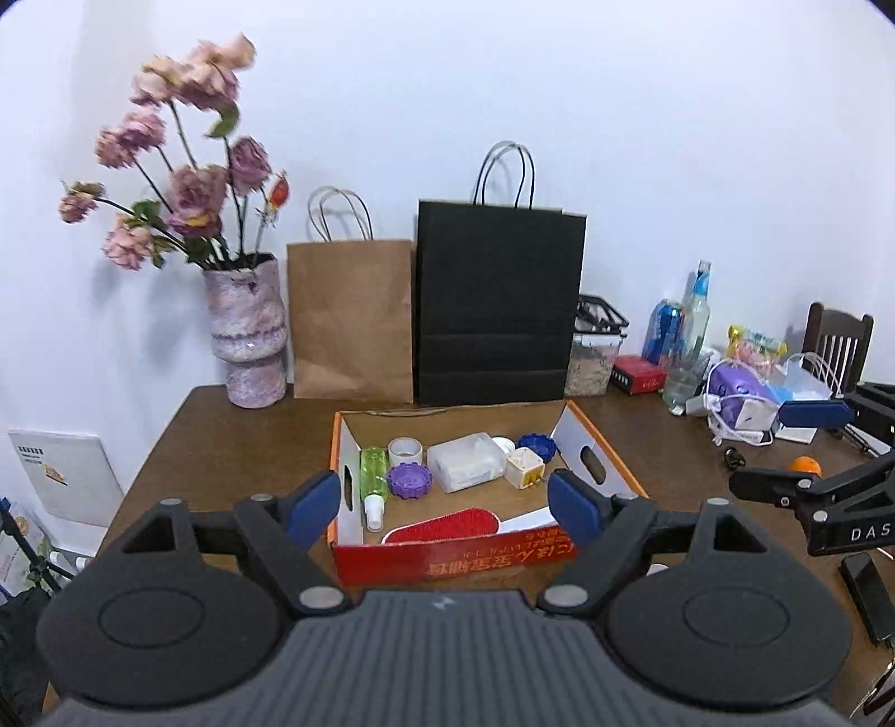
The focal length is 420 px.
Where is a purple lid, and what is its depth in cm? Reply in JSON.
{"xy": [411, 481], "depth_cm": 48.8}
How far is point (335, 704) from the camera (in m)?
0.04
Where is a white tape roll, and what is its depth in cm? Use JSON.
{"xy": [405, 449], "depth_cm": 55.5}
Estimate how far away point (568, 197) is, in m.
0.67
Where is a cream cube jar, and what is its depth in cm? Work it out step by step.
Pixel: (524, 467)
Endpoints: (509, 482), (537, 454)
Size in the image = √((537 − 509)² + (482 − 454)²) = 40 px
Actual size ≈ 5.1 cm
Depth = focal length × actual size ÷ size in the image = 420 × 5.1 ÷ 40 = 53.5 cm
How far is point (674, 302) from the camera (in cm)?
77.7
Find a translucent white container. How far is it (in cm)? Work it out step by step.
Pixel: (467, 462)
Endpoints: (432, 472), (502, 450)
Size in the image = √((502 − 432)² + (472 − 450)²) = 73 px
Actual size ≈ 9.3 cm
Depth = focal length × actual size ÷ size in the image = 420 × 9.3 ÷ 73 = 53.5 cm
